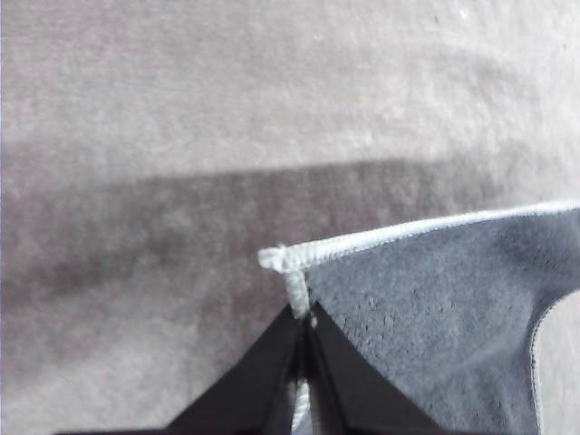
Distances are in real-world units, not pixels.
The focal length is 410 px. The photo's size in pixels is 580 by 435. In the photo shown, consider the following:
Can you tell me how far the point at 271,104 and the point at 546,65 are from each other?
325mm

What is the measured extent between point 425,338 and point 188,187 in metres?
0.154

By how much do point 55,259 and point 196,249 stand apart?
49 mm

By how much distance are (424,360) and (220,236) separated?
0.455 feet

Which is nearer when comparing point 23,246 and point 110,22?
point 23,246

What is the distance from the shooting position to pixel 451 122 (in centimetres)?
28.7

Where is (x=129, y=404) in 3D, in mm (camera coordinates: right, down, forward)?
(-61, 67, 148)

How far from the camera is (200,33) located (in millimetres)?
181

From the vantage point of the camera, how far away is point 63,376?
0.137 metres

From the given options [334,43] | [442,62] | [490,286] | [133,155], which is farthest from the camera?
[442,62]

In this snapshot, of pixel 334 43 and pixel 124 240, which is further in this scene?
pixel 334 43

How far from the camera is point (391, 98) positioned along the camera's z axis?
0.252m

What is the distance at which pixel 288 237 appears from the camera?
0.641 ft

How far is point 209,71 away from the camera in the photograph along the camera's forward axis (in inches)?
7.15

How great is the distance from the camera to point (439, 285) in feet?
0.766

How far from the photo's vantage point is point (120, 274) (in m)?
0.151

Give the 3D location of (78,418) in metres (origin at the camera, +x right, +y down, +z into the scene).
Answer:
(-0.075, 0.067, 0.138)

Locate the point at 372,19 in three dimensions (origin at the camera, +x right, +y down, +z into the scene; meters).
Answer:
(0.042, -0.119, 0.250)

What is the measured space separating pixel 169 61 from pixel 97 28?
0.028m

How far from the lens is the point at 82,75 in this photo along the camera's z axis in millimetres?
151

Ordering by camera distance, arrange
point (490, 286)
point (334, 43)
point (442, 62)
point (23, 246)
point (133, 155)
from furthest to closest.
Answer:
point (442, 62) > point (490, 286) > point (334, 43) > point (133, 155) > point (23, 246)

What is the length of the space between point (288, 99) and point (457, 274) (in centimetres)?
13.8

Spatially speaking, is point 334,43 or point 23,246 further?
point 334,43
